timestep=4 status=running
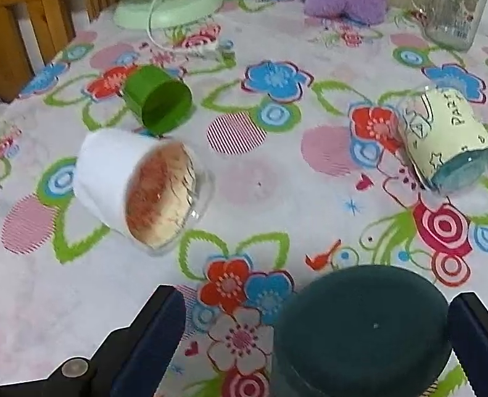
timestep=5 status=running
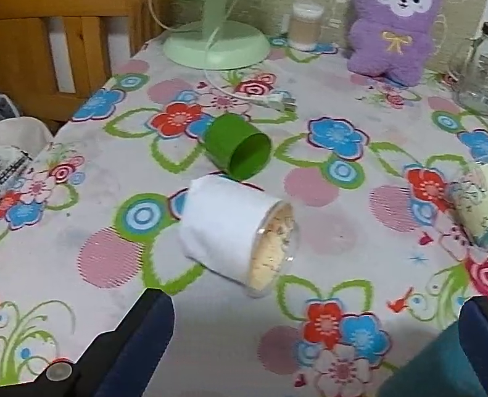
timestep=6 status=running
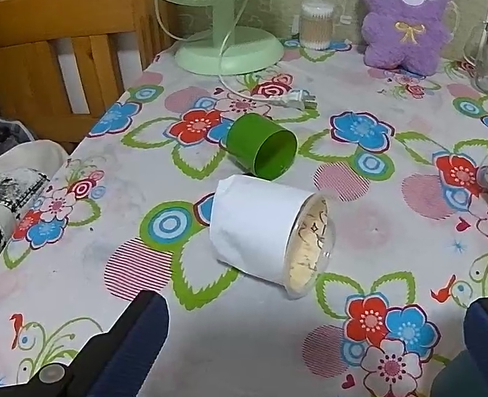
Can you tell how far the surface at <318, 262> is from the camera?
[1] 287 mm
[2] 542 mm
1
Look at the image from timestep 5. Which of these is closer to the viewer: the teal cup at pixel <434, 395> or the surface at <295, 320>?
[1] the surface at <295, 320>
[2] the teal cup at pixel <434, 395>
2
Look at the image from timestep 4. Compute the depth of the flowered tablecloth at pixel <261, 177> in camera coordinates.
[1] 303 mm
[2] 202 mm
1
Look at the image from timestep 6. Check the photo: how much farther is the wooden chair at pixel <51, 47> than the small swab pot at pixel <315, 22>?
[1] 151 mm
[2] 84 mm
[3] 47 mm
1
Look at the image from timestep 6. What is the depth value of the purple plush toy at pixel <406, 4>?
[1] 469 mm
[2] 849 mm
1
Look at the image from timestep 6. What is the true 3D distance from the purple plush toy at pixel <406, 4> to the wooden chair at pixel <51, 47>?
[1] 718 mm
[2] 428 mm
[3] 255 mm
1
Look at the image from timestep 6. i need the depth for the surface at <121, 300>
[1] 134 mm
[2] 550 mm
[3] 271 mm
3
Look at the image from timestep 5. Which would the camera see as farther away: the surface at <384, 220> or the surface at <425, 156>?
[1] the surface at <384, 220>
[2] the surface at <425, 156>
2
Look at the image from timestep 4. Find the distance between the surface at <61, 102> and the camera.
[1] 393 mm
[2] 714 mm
1
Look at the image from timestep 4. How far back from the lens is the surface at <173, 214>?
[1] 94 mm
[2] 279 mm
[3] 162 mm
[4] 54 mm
2
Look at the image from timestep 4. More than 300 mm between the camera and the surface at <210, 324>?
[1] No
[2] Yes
1
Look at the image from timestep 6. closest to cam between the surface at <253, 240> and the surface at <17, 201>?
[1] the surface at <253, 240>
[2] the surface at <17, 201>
1
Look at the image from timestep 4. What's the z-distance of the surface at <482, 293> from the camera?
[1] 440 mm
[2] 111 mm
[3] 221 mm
3
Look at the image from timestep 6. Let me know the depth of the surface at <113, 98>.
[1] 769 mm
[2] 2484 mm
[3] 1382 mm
1
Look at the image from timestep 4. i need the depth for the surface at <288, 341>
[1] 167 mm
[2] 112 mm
2
